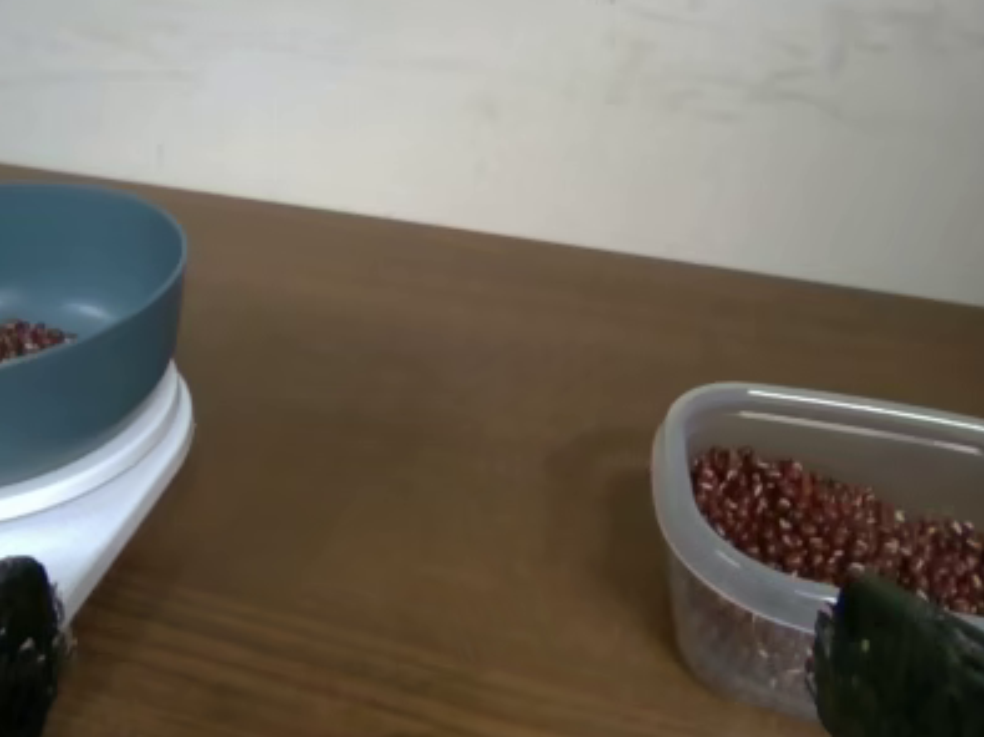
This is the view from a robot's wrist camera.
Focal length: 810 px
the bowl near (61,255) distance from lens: 38.7 centimeters
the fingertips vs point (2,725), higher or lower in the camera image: higher
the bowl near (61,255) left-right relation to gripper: left
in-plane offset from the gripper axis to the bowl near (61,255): left by 18.8 centimeters; down by 6.5 centimeters
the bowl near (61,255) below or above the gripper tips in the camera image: above
